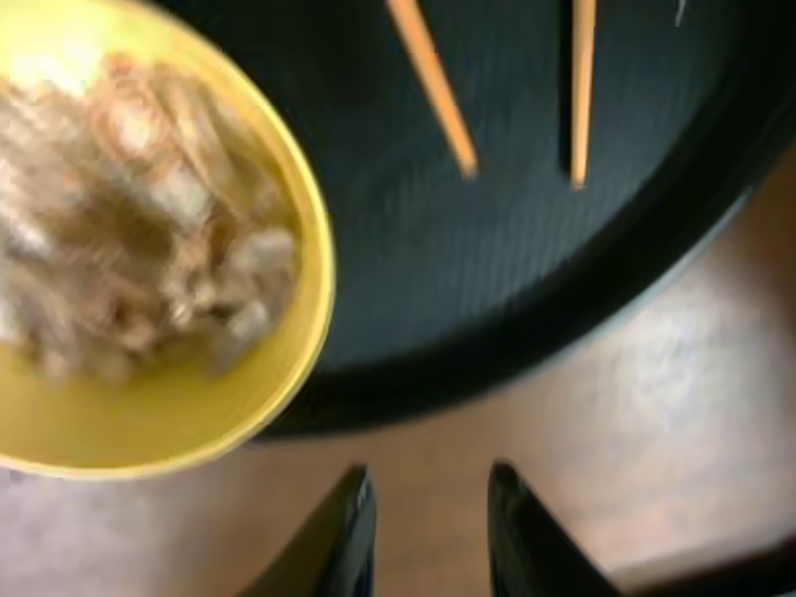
the food scraps at x=105, y=216 L-R distance from jaws ... left 10 cm
Up or down in image to aim the jaws at the food scraps at x=105, y=216 ... up
